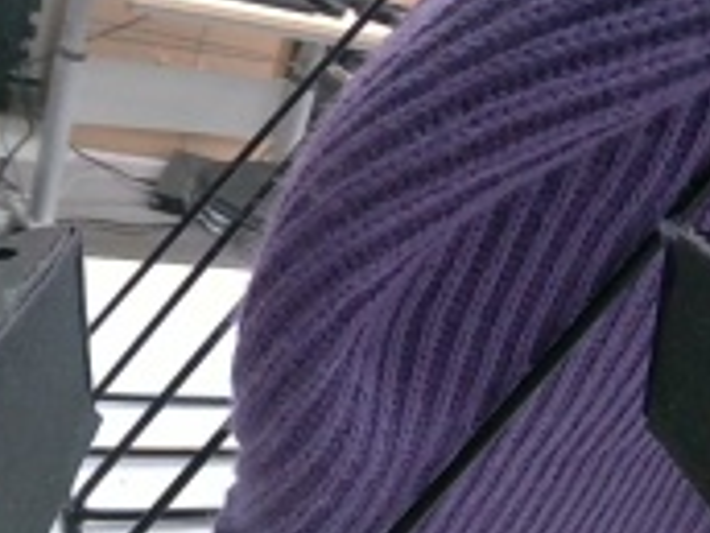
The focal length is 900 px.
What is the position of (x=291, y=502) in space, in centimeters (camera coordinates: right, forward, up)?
(-1.2, 16.7, -4.4)

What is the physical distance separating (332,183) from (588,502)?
12.1 cm

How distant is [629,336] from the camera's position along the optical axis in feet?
0.619

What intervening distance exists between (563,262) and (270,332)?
0.195ft

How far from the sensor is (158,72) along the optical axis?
194.3 centimetres

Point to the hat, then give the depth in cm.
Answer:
(687, 138), 17.0 cm

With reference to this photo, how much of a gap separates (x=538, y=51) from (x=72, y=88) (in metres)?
1.790

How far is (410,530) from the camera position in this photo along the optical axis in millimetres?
179

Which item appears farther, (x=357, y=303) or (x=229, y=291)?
(x=229, y=291)

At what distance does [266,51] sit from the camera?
2.447 meters

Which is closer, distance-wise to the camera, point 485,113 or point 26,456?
point 26,456

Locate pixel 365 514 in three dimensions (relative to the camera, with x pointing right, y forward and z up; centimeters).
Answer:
(0.2, 17.5, -4.8)

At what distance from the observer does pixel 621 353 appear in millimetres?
191

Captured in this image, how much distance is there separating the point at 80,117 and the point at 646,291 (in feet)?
6.071

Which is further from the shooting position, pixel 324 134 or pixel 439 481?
pixel 439 481

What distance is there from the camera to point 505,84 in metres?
0.133

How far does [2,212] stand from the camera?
1.987 metres

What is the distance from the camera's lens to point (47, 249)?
9.0 cm
